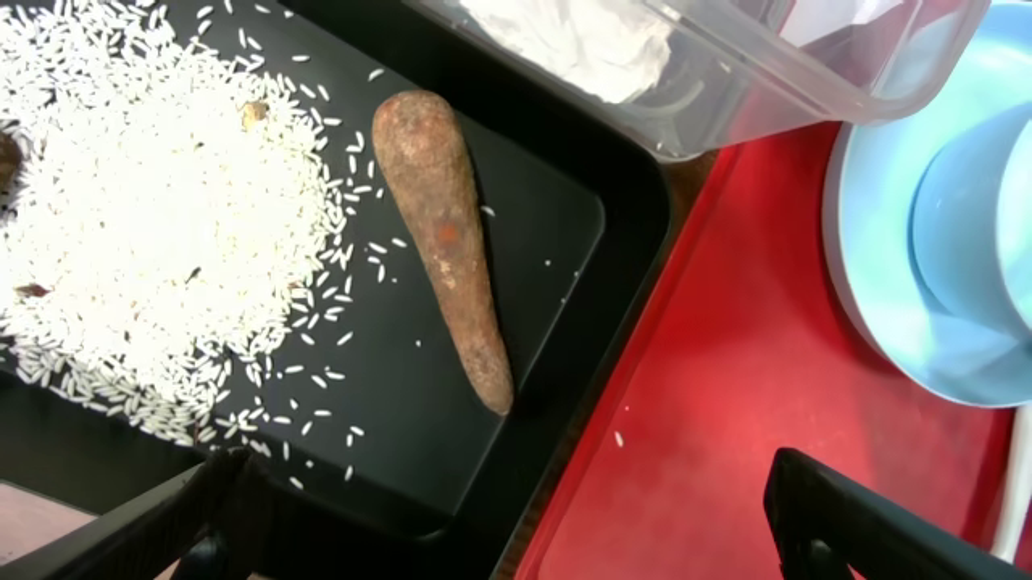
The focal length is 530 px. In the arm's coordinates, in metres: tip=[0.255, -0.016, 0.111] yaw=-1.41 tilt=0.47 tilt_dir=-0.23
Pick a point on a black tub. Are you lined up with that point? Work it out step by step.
Black tub: at (416, 521)
Spot straight below the gripper: (460, 369)
Error right in the image ≈ -0.016 m
Error up in the image ≈ -0.064 m
Image right, in the arm's axes = (cos(yaw), sin(yaw)) = (cos(-1.41), sin(-1.41)) = (0.160, -0.987)
Image up, in the arm's axes = (-sin(yaw), cos(yaw)) = (0.987, 0.160)
Move = error right * image right + error up * image up = -0.016 * (0.160, -0.987) + (-0.064) * (0.987, 0.160) = (-0.066, 0.006) m
Target = tip + move = (0.255, -0.016) + (-0.066, 0.006) = (0.189, -0.010) m
Distance to move = sqrt((-0.066)^2 + 0.006^2) = 0.066 m
Lined up (within 0.02 m)? 0.066 >= 0.02, so no
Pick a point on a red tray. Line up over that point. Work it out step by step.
Red tray: at (750, 376)
Spot straight below the gripper: (460, 369)
Error right in the image ≈ 0.134 m
Error up in the image ≈ -0.009 m
Image right, in the arm's axes = (cos(yaw), sin(yaw)) = (cos(-1.41), sin(-1.41)) = (0.160, -0.987)
Image up, in the arm's axes = (-sin(yaw), cos(yaw)) = (0.987, 0.160)
Move = error right * image right + error up * image up = 0.134 * (0.160, -0.987) + (-0.009) * (0.987, 0.160) = (0.013, -0.134) m
Target = tip + move = (0.255, -0.016) + (0.013, -0.134) = (0.268, -0.150) m
Distance to move = sqrt(0.013^2 + (-0.134)^2) = 0.135 m
Lined up to begin with (within 0.02 m)? 0.135 >= 0.02, so no
